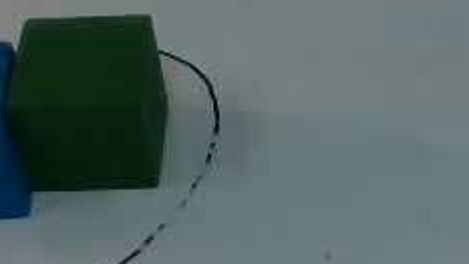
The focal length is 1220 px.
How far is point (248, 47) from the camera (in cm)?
54.0
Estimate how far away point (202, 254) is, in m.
0.47
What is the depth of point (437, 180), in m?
0.49
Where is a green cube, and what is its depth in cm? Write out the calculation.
Location: (85, 93)
Edges: (86, 19), (86, 188)
Size in the image = 188 - 19 = 169 px
Actual size ~ 6.5 cm
Depth = focal length * actual size / size in the image = 1220 * 6.5 / 169 = 46.9 cm
